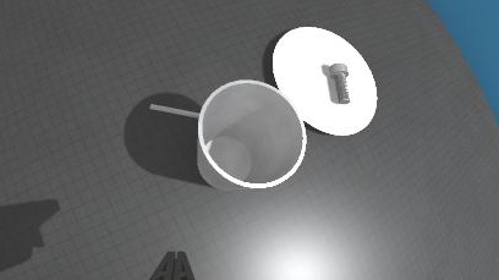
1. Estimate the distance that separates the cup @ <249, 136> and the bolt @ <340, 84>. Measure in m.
~0.150 meters
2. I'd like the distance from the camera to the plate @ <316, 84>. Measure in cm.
~38.8 centimeters
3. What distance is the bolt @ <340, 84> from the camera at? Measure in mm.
~378 millimeters
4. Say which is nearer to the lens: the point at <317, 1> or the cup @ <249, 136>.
the cup @ <249, 136>
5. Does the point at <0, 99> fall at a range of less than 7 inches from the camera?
no
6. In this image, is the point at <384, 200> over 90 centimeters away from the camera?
no
